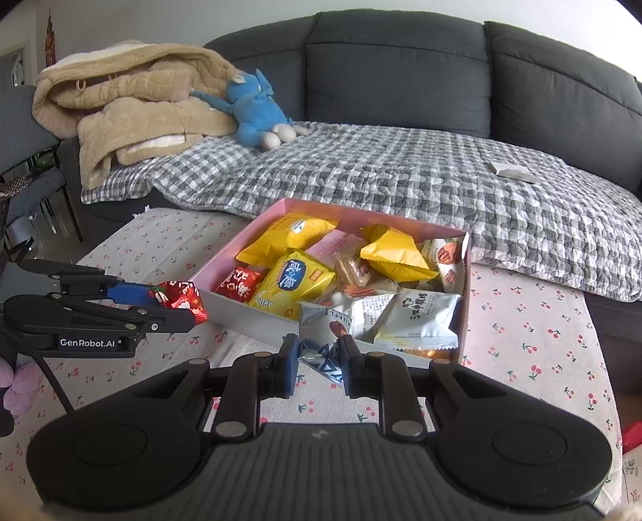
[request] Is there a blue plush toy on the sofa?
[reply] Yes, a blue plush toy is on the sofa.
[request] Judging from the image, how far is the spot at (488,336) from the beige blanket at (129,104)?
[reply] 98.8 centimetres
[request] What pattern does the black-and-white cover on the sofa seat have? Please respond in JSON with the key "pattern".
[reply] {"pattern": "checkered"}
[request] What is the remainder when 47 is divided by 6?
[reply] The remainder when 47 is divided by 6 is 5.
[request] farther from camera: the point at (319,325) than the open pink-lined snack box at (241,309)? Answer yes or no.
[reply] no
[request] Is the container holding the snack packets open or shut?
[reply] The container holding the snack packets is open.
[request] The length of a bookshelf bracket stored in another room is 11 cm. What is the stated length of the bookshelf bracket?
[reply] The stated length of the bookshelf bracket is 11 cm.
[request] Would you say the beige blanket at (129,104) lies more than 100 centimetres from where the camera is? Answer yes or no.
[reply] no
